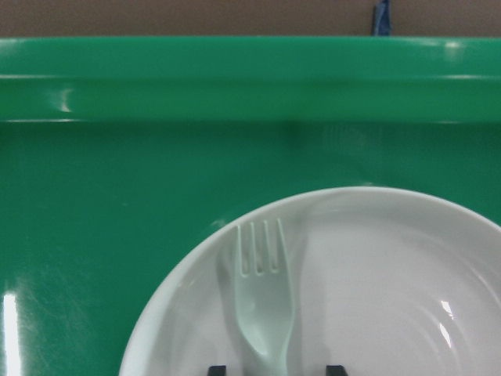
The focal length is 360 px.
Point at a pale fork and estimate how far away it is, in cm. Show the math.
Position in the image: (264, 309)
Edges: (233, 301), (291, 296)
Size in pixels = sqrt((291 - 233)**2 + (301 - 296)**2) = 58 px
Real size ~ 2.4 cm
Depth = focal length * real size / size in pixels = 360 * 2.4 / 58 = 14.9 cm
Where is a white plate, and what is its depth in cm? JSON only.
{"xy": [391, 274], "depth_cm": 15.1}
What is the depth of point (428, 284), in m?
0.152
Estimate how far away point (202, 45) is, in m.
0.122
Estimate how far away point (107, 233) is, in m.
0.155
